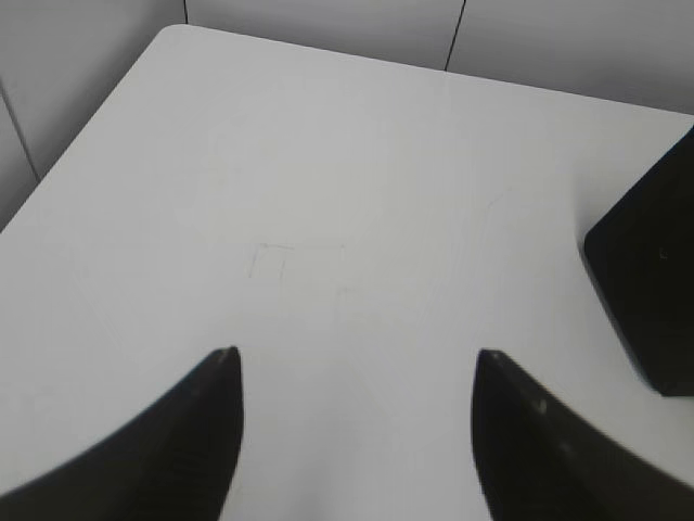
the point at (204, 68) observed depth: 0.579 m
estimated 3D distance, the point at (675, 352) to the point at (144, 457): 0.374 m
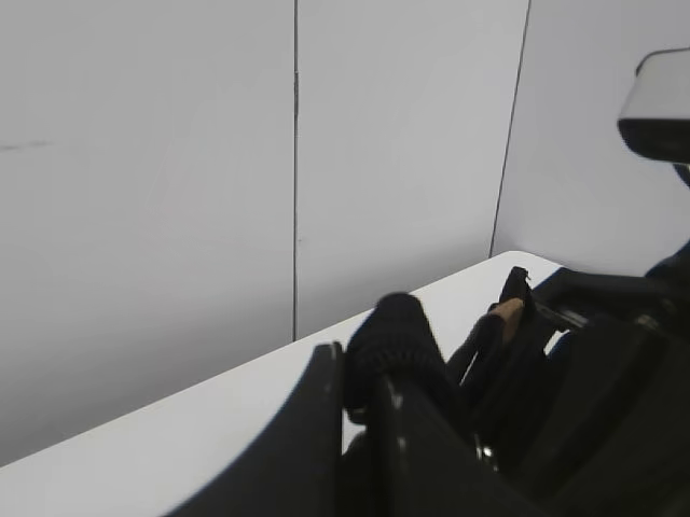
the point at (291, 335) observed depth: 0.671 m
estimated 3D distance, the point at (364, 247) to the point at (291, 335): 0.151 m
